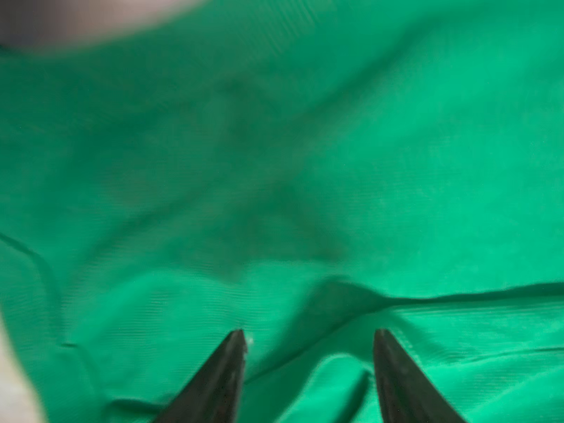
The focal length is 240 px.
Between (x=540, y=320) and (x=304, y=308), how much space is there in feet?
0.39

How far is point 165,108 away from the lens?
0.11 meters

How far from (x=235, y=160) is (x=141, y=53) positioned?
5.3cm

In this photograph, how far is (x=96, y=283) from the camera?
0.437 ft

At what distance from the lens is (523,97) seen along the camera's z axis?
0.270 ft

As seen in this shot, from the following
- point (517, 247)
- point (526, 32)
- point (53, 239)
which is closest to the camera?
point (526, 32)

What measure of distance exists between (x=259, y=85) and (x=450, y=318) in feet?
0.45

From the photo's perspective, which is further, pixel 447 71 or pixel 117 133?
pixel 117 133

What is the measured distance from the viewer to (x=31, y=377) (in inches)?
6.08

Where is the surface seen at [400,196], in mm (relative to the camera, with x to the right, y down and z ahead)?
(53, -6, 100)

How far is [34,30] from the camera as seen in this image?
0.10 metres

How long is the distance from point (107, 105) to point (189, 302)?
0.09 m

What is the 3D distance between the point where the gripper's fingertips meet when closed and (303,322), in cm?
3.6

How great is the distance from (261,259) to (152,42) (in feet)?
0.32

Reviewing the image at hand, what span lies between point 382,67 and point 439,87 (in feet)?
0.08

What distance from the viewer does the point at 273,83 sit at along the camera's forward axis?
0.10 m

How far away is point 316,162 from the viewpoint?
0.10 meters

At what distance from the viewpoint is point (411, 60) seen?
0.09m

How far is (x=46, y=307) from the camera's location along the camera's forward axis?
0.14m

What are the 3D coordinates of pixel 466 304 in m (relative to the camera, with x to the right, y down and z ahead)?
(0.092, 0.044, 0.110)

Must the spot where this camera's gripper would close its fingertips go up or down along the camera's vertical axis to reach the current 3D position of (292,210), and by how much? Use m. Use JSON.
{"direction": "up", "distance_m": 0.050}

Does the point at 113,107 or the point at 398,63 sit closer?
the point at 398,63

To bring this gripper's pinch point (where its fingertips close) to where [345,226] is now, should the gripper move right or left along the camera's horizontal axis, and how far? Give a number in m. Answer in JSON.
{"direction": "right", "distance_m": 0.021}

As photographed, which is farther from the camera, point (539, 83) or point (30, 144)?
point (30, 144)

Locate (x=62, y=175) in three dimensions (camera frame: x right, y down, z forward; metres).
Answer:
(-0.099, -0.015, 0.120)

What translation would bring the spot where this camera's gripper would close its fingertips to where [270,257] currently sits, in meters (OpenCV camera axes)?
(-0.014, -0.028, 0.027)

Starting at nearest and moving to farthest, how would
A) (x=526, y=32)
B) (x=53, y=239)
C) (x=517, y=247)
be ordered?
1. (x=526, y=32)
2. (x=517, y=247)
3. (x=53, y=239)
